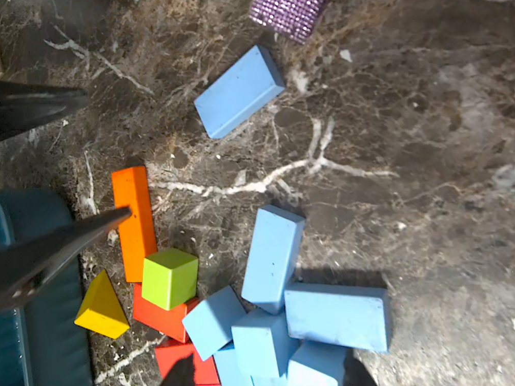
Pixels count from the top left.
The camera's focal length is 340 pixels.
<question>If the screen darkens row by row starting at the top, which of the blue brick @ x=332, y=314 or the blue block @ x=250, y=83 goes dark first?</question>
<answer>the blue block</answer>
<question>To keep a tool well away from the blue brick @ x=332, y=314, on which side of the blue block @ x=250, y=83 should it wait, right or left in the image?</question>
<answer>left</answer>
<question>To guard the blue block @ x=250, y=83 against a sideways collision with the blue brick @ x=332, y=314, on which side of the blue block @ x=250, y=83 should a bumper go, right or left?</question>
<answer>right</answer>
